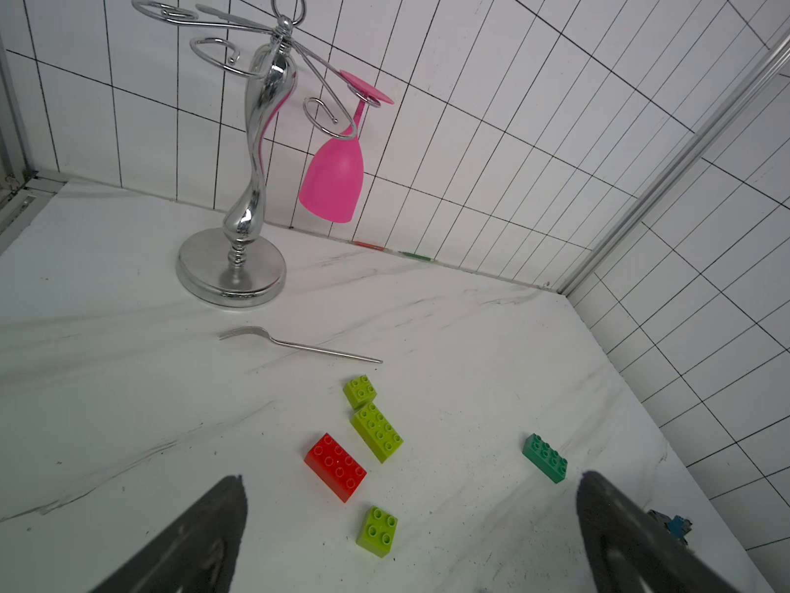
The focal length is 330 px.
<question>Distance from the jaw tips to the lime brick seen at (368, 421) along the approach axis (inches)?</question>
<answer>9.5 in</answer>
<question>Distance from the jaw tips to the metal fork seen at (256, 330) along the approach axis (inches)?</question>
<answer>12.5 in</answer>
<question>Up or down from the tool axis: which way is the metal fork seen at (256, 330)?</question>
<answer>Down</answer>
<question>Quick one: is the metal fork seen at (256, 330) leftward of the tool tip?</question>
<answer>Yes</answer>
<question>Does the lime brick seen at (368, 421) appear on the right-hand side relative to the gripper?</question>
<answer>No</answer>
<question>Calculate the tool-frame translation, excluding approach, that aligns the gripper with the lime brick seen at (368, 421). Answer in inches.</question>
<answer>Left by 1.7 in / down by 8.9 in</answer>
